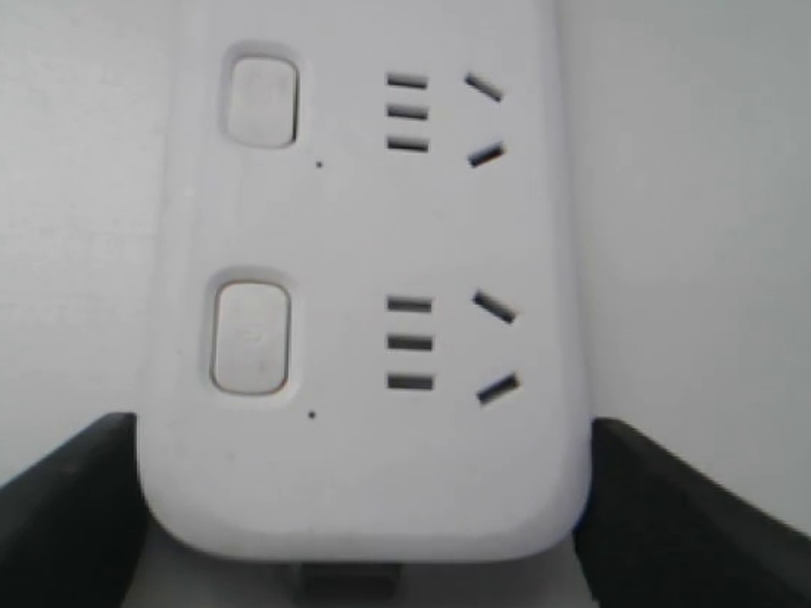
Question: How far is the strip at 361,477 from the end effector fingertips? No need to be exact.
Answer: The gap from the gripper tips to the strip at 361,477 is around 3 cm.

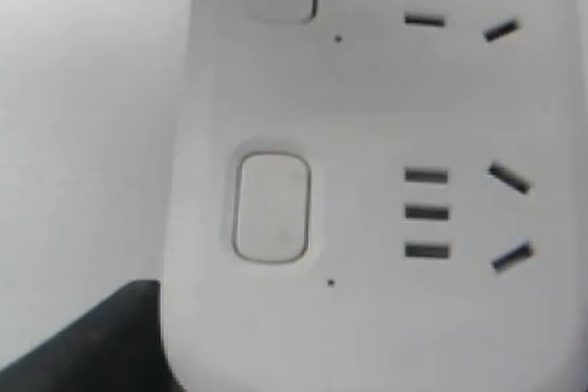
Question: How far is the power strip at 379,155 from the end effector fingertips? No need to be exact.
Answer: The gap from the gripper tips to the power strip at 379,155 is around 4 cm.

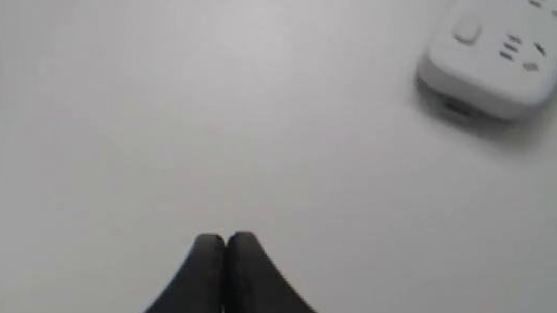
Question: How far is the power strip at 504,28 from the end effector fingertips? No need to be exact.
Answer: The gap from the gripper tips to the power strip at 504,28 is around 26 cm.

